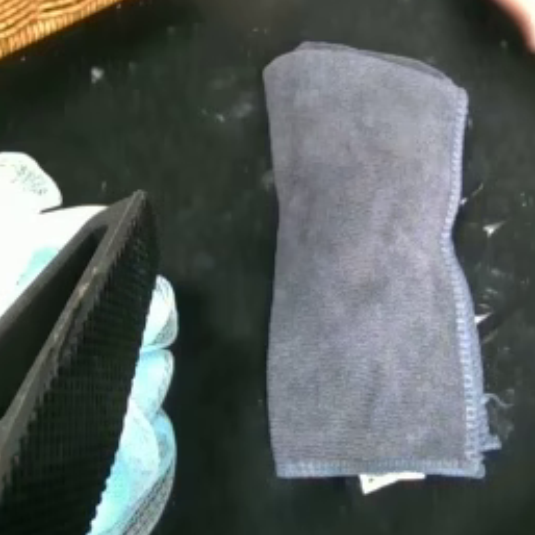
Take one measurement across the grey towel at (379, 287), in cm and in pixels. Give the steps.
Real size ≈ 17.3 cm
Edges: (377, 54), (382, 472)
Size in the image = √((382 − 377)² + (472 − 54)²) = 418 px
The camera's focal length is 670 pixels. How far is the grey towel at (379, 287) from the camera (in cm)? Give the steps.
Distance from the camera = focal length × real size / size in the image = 670 × 17.3 / 418 = 27.7 cm
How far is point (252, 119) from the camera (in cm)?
30.9
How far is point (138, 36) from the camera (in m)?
0.307
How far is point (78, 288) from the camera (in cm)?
9.3
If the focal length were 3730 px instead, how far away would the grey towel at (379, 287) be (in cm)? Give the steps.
Distance from the camera = focal length × real size / size in the image = 3730 × 17.3 / 418 = 154.4 cm
